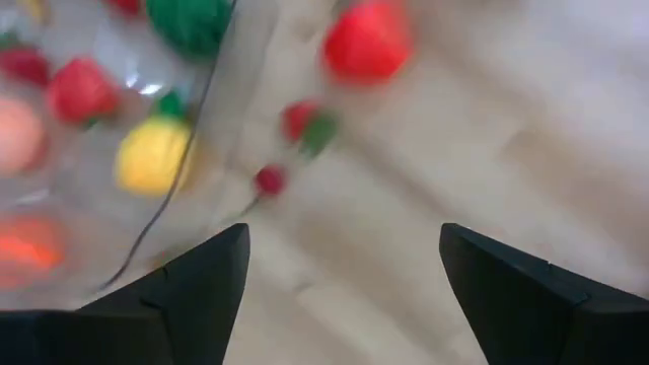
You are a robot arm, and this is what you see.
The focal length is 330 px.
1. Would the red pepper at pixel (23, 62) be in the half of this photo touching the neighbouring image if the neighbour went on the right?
no
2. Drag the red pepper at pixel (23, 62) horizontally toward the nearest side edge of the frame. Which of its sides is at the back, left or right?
right
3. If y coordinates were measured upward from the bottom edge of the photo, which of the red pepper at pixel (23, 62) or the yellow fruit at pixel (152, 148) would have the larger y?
the red pepper
